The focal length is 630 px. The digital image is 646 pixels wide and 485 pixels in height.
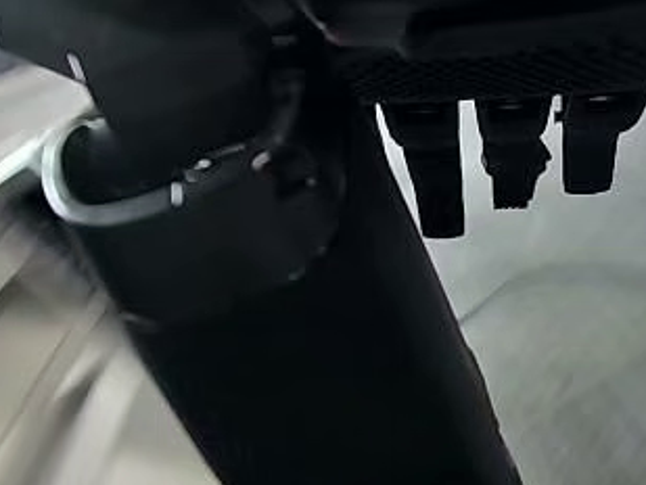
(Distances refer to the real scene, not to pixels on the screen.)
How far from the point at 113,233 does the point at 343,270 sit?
2.0 cm

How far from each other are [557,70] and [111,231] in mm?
41

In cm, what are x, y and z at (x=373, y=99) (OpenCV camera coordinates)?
(0.5, -1.4, 6.0)

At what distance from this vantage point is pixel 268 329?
6.4 centimetres

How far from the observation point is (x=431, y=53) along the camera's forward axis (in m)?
0.05

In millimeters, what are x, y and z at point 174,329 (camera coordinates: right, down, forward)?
(-14, 9, 63)

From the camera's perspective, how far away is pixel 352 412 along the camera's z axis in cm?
6.9

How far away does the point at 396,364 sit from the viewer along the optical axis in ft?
0.22

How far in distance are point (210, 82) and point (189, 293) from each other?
0.064 ft

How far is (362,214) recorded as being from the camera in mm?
62

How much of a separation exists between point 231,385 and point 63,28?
35 mm

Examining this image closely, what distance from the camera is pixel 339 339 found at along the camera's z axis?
0.209 ft

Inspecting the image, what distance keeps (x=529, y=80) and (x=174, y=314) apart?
40 millimetres

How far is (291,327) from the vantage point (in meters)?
0.06

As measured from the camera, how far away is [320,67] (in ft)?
0.18

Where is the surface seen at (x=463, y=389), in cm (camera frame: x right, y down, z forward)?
(1.7, 1.8, 7.3)

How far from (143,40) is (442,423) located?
4.9 cm

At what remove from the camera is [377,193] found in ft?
0.20
